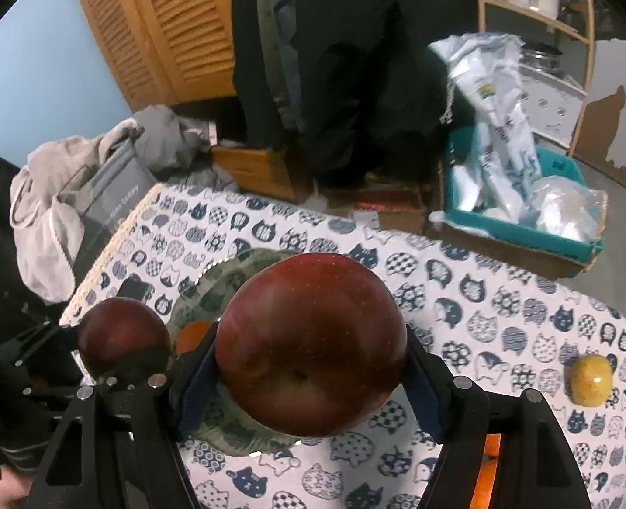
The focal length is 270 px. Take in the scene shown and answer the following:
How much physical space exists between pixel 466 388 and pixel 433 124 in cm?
50.4

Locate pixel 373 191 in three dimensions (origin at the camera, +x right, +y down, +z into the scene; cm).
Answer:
(17.0, -17.8, 73.5)

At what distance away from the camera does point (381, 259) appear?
33.4 cm

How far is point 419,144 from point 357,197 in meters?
0.28

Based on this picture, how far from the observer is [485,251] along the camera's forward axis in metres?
0.41

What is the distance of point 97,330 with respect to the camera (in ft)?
0.40

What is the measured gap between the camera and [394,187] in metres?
0.72

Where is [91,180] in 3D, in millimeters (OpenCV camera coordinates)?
(-477, -162, 419)

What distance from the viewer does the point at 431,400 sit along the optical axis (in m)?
0.07

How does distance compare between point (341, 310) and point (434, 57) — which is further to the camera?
point (434, 57)

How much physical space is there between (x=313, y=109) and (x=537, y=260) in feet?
1.64

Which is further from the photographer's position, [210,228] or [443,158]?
[443,158]

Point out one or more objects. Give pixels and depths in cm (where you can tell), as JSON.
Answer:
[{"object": "yellow fruit", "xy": [591, 380]}, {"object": "teal bin", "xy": [527, 221], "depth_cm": 37.4}, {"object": "orange fruit", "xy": [192, 337], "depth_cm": 27.8}]

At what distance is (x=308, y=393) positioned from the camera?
0.08 metres

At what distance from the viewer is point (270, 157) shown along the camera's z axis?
782 millimetres

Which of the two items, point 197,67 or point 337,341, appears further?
point 197,67

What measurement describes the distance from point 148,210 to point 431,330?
1.818ft

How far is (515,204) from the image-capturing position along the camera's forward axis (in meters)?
0.39
